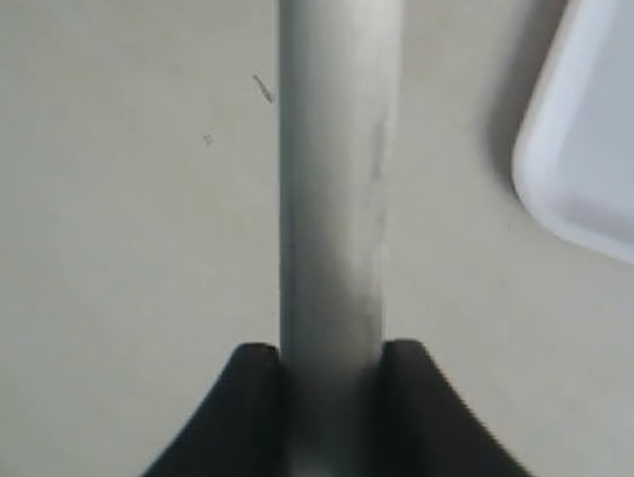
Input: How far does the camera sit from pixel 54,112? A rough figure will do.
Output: Roughly 35 centimeters from the viewpoint.
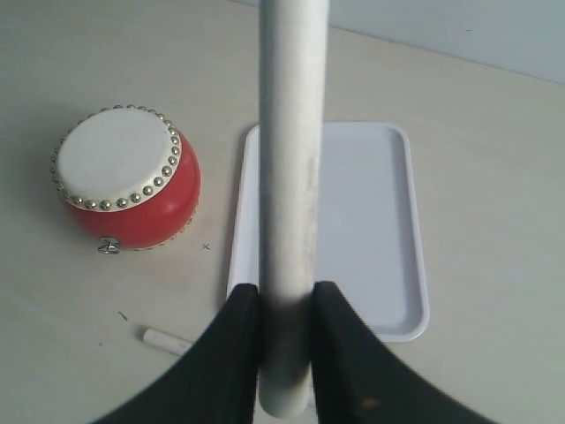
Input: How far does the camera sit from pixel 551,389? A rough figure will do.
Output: Roughly 38 centimeters from the viewpoint.
